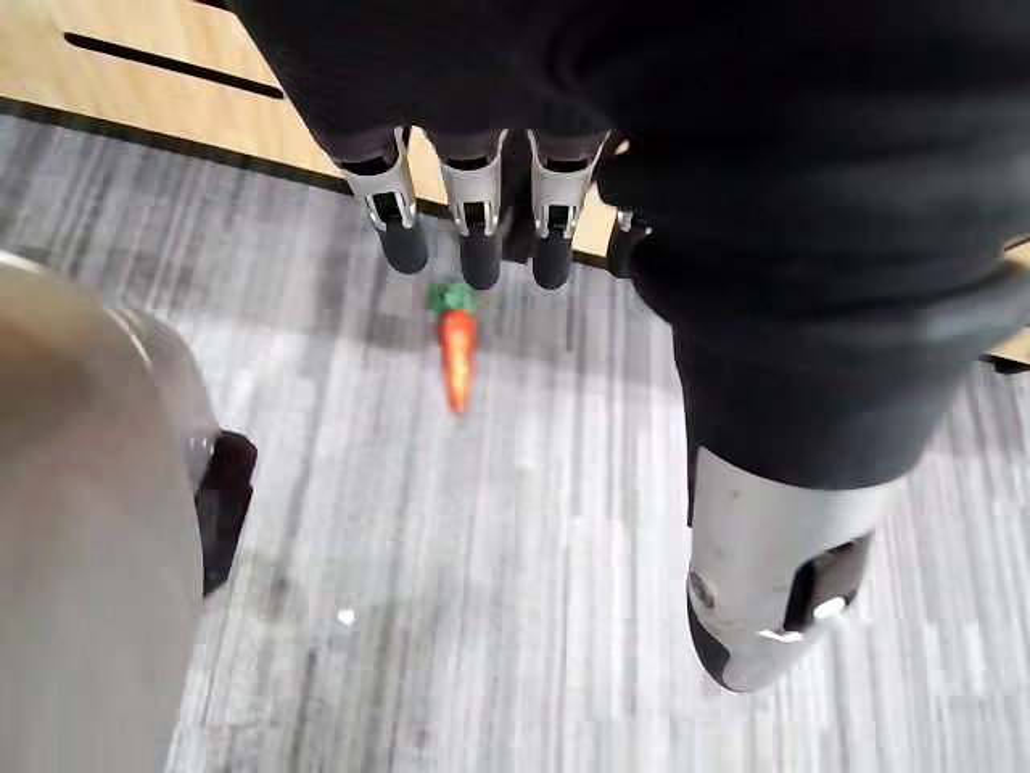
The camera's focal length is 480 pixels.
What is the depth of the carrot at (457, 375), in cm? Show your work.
Actual size ≈ 14.5 cm
Endpoints: (457, 310), (457, 413)
Apparent size = 413 - 310 = 103 px
Distance from the camera = focal length · actual size / apparent size = 480 · 14.5 / 103 = 67.6 cm
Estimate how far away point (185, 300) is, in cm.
60.4
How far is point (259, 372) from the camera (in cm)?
61.3
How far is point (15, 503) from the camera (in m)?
0.085
